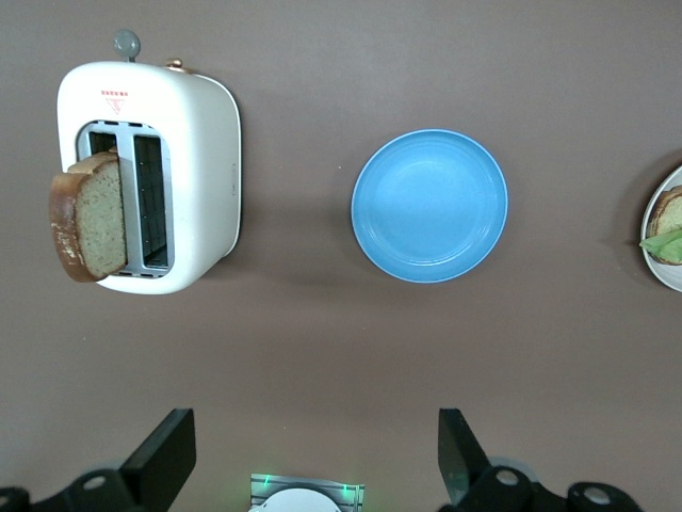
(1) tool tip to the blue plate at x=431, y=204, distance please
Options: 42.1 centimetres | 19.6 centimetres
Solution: 42.1 centimetres
